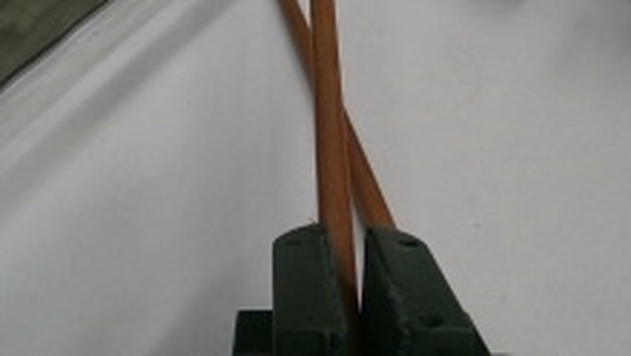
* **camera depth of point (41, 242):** 147 mm
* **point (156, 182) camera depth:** 162 mm
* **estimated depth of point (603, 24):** 231 mm
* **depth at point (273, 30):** 204 mm
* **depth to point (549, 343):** 151 mm
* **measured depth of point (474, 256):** 163 mm
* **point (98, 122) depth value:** 171 mm
